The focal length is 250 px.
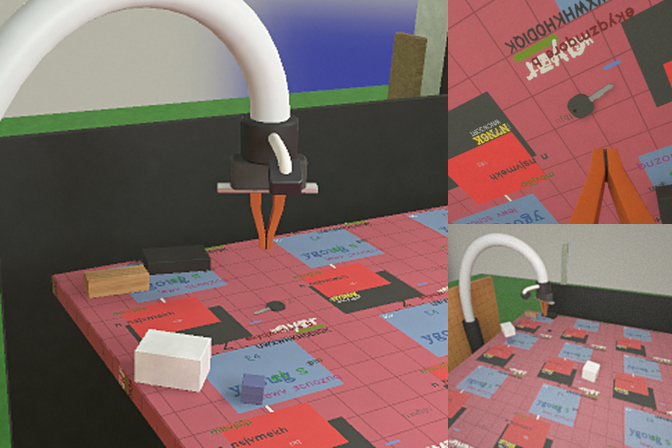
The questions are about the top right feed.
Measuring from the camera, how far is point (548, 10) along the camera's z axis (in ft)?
0.693

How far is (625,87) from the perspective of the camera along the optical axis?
23.7 cm

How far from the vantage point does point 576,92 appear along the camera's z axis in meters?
0.247

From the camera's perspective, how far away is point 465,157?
0.311 meters

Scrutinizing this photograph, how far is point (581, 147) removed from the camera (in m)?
0.281

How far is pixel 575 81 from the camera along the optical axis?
0.791ft

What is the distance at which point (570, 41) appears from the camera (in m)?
0.222
